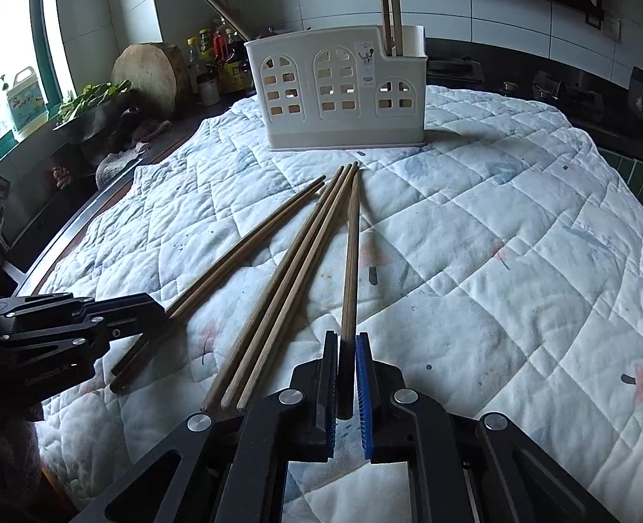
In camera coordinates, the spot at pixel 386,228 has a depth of 20.9cm.
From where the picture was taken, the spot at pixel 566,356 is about 11.5cm away.
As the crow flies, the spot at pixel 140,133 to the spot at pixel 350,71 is 66.9cm.
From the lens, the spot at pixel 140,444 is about 11.7cm away.
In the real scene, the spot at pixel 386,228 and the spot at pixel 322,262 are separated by 5.6cm, point to point.
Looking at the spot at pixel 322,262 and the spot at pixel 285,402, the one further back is the spot at pixel 322,262.
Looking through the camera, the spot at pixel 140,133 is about 63.6cm away.
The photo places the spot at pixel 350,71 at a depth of 25.2cm.
